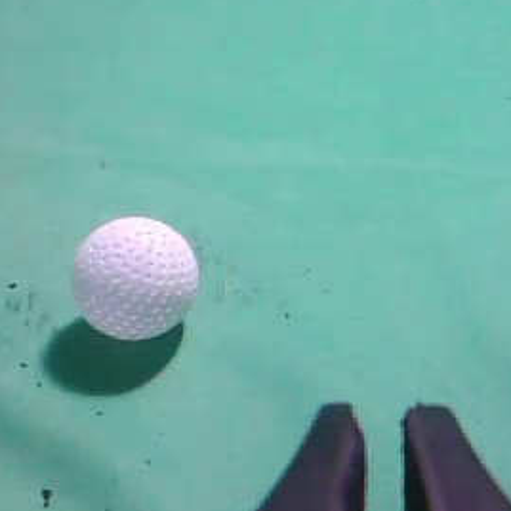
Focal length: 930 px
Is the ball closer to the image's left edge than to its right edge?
yes
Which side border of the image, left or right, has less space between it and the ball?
left
